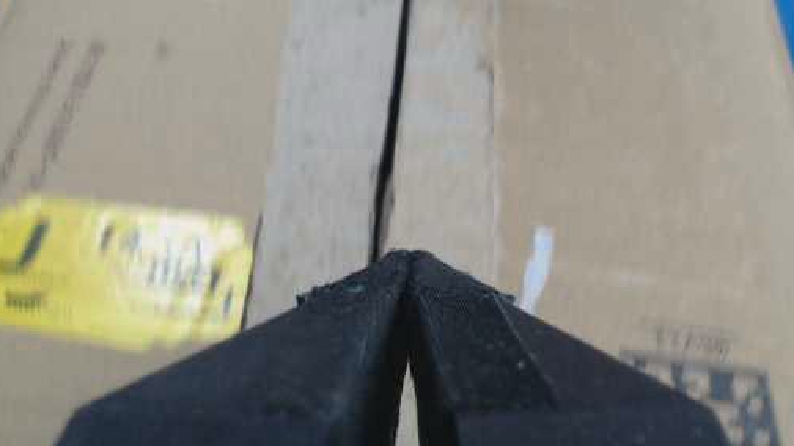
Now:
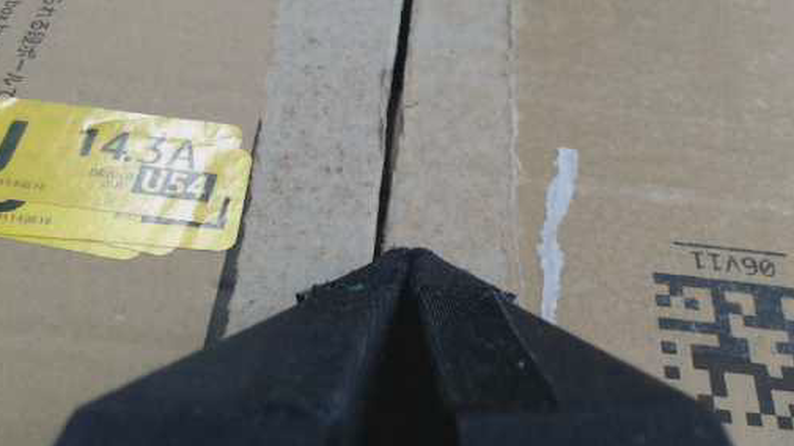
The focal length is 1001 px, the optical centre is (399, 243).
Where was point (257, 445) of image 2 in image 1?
on the gripper
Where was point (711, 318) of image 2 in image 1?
hidden
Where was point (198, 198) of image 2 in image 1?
[205, 288]
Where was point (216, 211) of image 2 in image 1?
[222, 304]
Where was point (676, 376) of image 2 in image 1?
out of view
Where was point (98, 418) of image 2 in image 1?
on the gripper
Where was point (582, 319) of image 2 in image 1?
hidden
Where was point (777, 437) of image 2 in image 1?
out of view
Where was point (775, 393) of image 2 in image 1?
out of view
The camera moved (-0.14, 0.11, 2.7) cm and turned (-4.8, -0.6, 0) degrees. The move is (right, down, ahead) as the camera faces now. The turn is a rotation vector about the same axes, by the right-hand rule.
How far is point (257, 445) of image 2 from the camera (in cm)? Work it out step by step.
Match in image 1: it moves with the camera, so can't triangulate
Depth ≈ 7.2 cm
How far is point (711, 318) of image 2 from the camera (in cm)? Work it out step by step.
Match in image 1: hidden, so can't triangulate
Depth ≈ 17.6 cm
